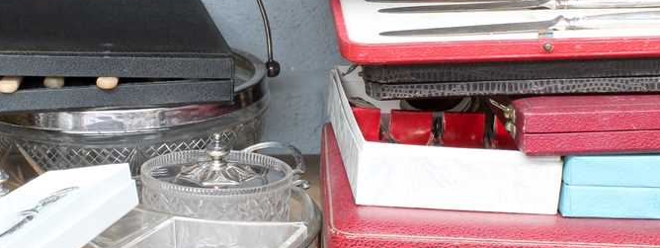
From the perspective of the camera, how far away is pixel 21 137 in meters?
1.10

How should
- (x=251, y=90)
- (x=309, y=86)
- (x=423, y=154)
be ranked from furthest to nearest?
(x=309, y=86) > (x=251, y=90) > (x=423, y=154)

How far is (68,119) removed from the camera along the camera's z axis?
1079 millimetres

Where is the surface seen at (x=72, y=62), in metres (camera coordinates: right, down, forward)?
(-0.20, -0.05, 1.03)

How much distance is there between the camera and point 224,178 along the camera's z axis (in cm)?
103

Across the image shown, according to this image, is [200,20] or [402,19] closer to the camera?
[402,19]

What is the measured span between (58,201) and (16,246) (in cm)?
9

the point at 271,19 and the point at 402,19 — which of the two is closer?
the point at 402,19

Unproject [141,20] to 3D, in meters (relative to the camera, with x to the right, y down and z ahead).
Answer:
(-0.17, -0.09, 1.17)

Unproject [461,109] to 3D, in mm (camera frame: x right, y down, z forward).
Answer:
(114, -13, 1137)

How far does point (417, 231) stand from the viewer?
916 millimetres

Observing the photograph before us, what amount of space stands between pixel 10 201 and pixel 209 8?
0.52 metres

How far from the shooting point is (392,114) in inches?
43.0

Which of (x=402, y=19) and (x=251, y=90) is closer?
(x=402, y=19)

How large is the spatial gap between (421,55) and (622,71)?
15 cm

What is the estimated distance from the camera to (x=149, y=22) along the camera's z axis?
116 centimetres

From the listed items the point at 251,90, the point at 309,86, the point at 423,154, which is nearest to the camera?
the point at 423,154

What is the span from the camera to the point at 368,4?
3.36 ft

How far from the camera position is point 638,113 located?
0.93 m

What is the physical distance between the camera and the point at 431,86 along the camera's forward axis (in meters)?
0.96

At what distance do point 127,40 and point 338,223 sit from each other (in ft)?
0.91

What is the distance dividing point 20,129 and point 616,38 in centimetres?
50

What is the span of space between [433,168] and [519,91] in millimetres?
84
